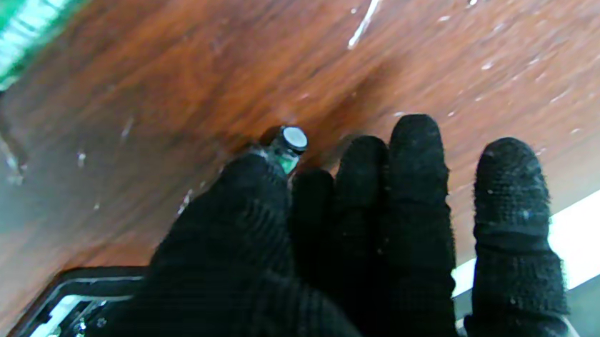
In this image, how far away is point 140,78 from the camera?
0.301ft

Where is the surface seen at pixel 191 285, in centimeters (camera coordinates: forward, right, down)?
(6.5, -1.8, 2.0)

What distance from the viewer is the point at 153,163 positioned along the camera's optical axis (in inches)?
4.59

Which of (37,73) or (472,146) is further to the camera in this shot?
(472,146)

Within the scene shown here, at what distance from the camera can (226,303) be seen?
0.062m

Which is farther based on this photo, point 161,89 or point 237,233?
point 161,89

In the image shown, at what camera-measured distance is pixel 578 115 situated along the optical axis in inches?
8.55

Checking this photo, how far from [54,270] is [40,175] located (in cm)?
5.6

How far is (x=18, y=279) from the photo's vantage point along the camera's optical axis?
0.448 ft

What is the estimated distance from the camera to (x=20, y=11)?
2.56 inches

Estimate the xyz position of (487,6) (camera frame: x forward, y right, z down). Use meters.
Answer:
(0.119, 0.057, -0.049)

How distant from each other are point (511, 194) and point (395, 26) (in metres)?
0.056

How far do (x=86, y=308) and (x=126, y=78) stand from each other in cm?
10.9

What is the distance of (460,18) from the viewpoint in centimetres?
11.9

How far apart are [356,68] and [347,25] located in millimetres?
17

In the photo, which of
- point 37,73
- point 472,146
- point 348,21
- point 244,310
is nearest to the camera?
point 244,310

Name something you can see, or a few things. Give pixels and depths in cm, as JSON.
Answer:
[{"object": "green battery", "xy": [288, 140], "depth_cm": 12.3}]

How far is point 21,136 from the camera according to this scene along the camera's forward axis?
0.092 metres
